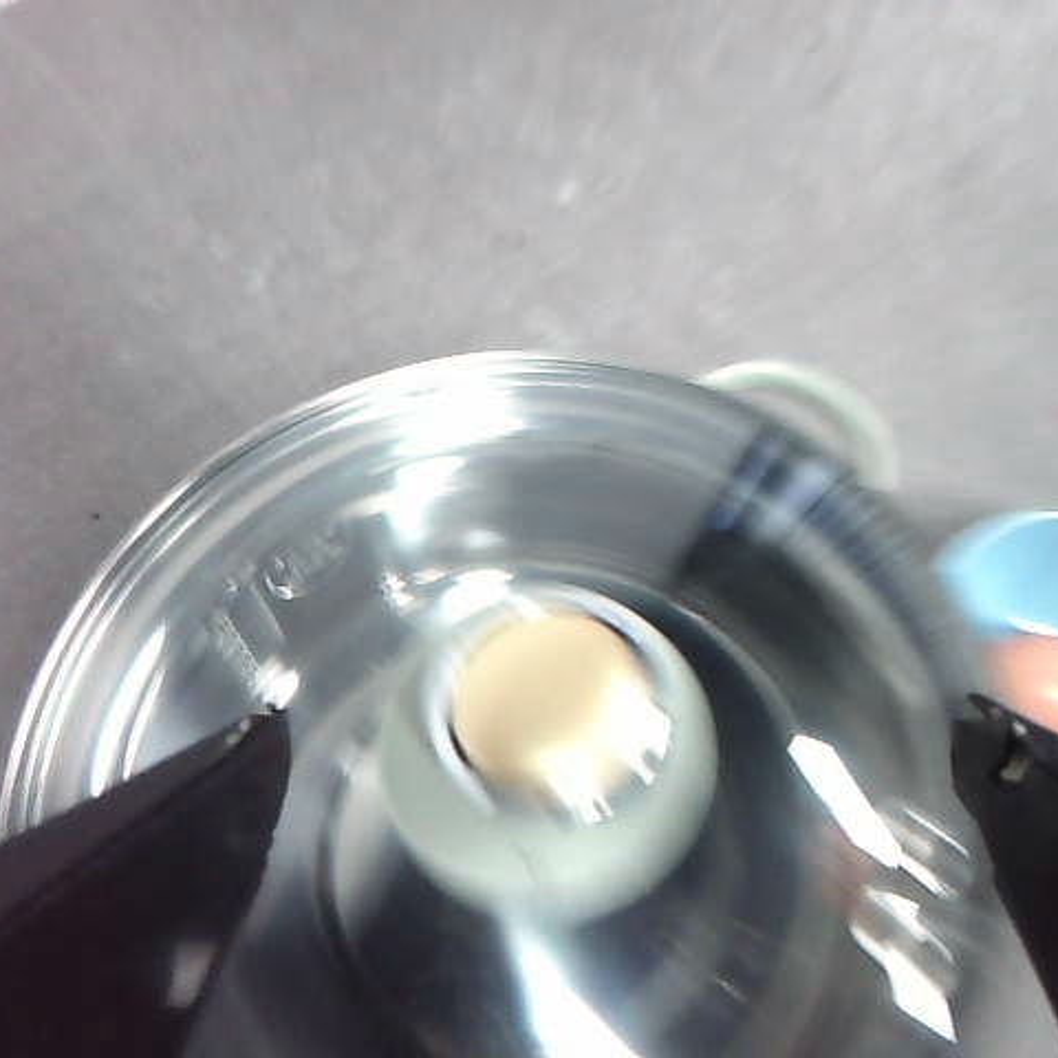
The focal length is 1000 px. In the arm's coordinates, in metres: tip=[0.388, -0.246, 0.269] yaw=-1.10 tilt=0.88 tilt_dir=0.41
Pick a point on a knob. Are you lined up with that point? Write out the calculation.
Knob: pixel (552, 759)
Spot straight below the gripper: (595, 867)
Gap right in the image ≈ -0.010 m
Gap up in the image ≈ 0.015 m
Image right, in the arm's axes = (cos(yaw), sin(yaw)) = (cos(-1.10), sin(-1.10)) = (0.454, -0.891)
Image up, in the arm's axes = (-sin(yaw), cos(yaw)) = (0.891, 0.454)
Move = gap right × image right + gap up × image up = -0.010 × (0.454, -0.891) + 0.015 × (0.891, 0.454) = (0.009, 0.016) m
Target = tip + move = (0.388, -0.246) + (0.009, 0.016) = (0.397, -0.230) m
Distance to move = √(0.009² + 0.016²) = 0.018 m
Lined up (within 0.02 m)? 0.018 < 0.02, so yes
